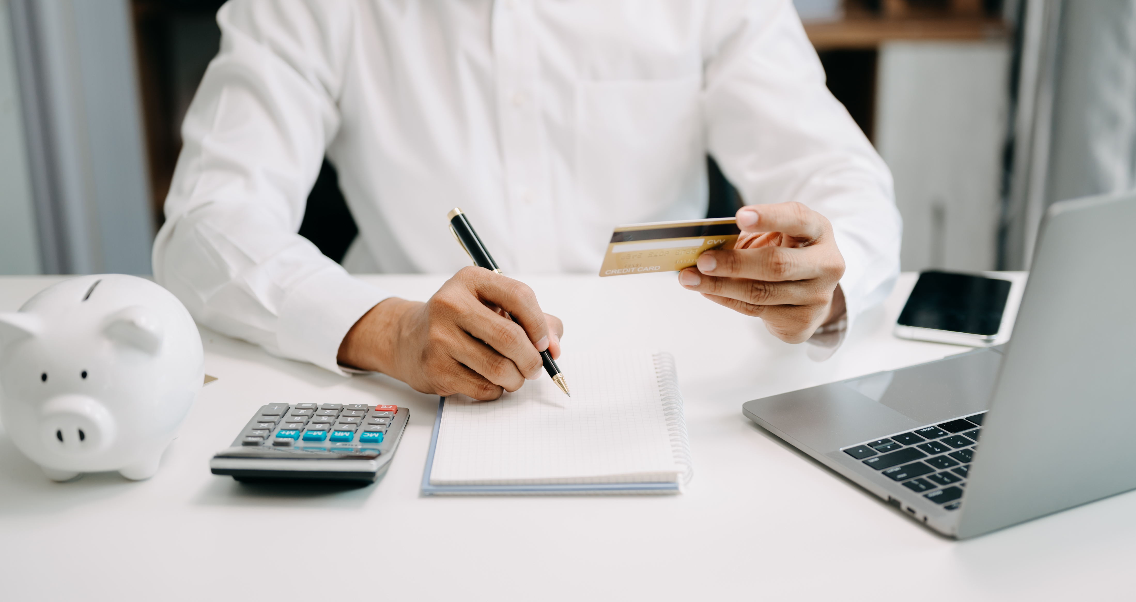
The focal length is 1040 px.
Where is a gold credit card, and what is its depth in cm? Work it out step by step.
Pixel: (666, 244)
Edge pixels: (603, 258), (739, 229)
Size in pixels = sqrt((739 - 603)^2 + (258 - 229)^2) = 139 px
Real size ≈ 8.0 cm
Depth = focal length * real size / size in pixels = 1040 * 8.0 / 139 = 59.9 cm
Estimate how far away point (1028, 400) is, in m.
0.476
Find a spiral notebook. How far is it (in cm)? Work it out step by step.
Pixel: (568, 434)
Edge pixels: (427, 457), (682, 416)
Size in pixels = sqrt((682 - 427)^2 + (457 - 416)^2) = 258 px
Real size ≈ 14.6 cm
Depth = focal length * real size / size in pixels = 1040 * 14.6 / 258 = 58.9 cm
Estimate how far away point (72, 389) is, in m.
0.515
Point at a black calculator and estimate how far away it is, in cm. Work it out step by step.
Pixel: (314, 442)
Edge pixels: (214, 456), (404, 426)
Size in pixels = sqrt((404 - 214)^2 + (456 - 426)^2) = 192 px
Real size ≈ 10.5 cm
Depth = focal length * real size / size in pixels = 1040 * 10.5 / 192 = 56.9 cm
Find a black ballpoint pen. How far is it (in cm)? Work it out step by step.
Pixel: (491, 265)
Edge pixels: (452, 210), (570, 394)
Size in pixels = sqrt((570 - 452)^2 + (394 - 210)^2) = 219 px
Real size ≈ 14.6 cm
Depth = focal length * real size / size in pixels = 1040 * 14.6 / 219 = 69.3 cm
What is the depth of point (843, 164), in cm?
94.1
